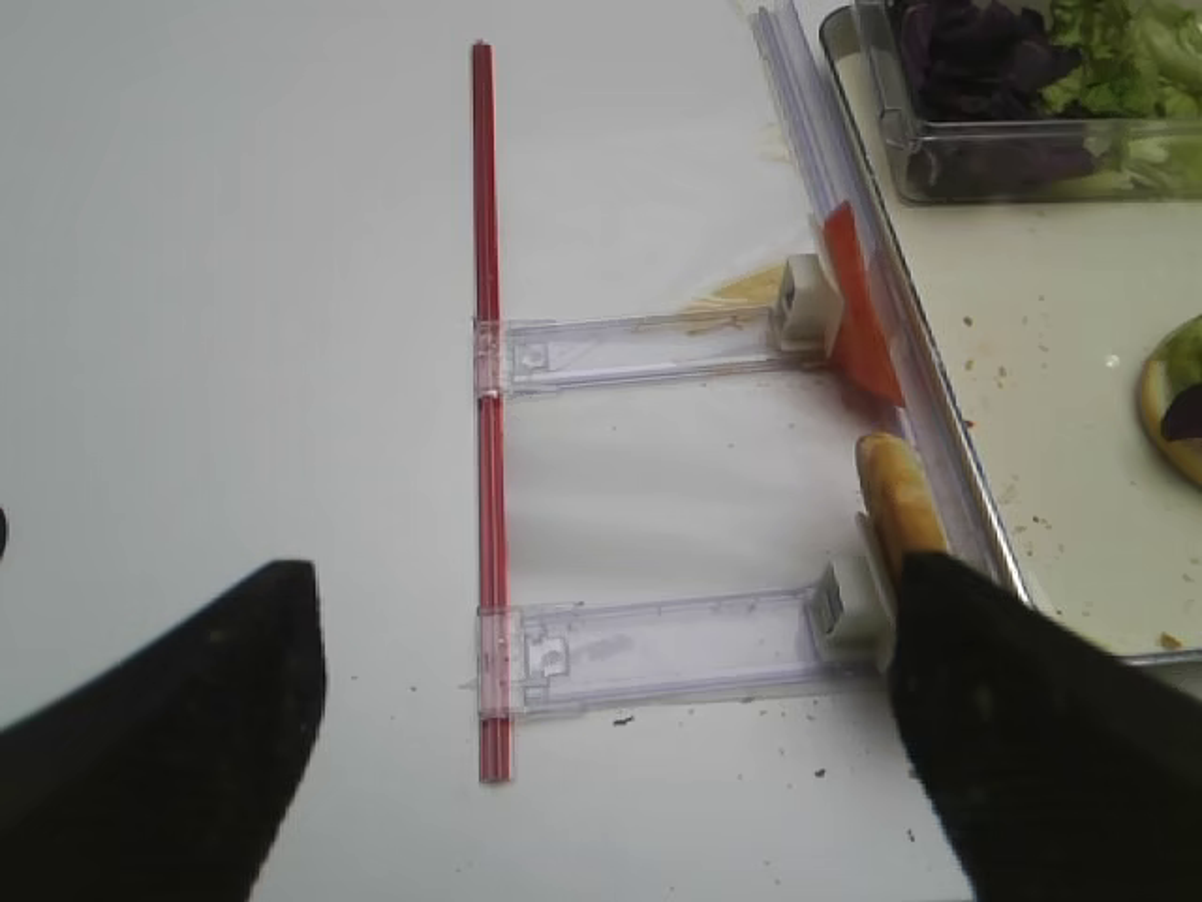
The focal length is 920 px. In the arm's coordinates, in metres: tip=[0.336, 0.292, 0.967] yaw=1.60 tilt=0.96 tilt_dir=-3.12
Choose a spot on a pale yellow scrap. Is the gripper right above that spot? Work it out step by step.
Pale yellow scrap: pixel (737, 286)
Where the gripper would land: (598, 862)
Gap right in the image ≈ 0.066 m
Gap up in the image ≈ 0.238 m
Image right, in the arm's axes = (cos(yaw), sin(yaw)) = (cos(1.60), sin(1.60)) = (-0.029, 1.000)
Image up, in the arm's axes = (-sin(yaw), cos(yaw)) = (-1.000, -0.029)
Move = gap right × image right + gap up × image up = 0.066 × (-0.029, 1.000) + 0.238 × (-1.000, -0.029) = (-0.240, 0.059) m
New position = tip + move = (0.336, 0.292) + (-0.240, 0.059) = (0.096, 0.351) m
Distance to move = √((-0.240)² + 0.059²) = 0.247 m
Lined up (within 0.02 m)? 0.247 ≥ 0.02, so no
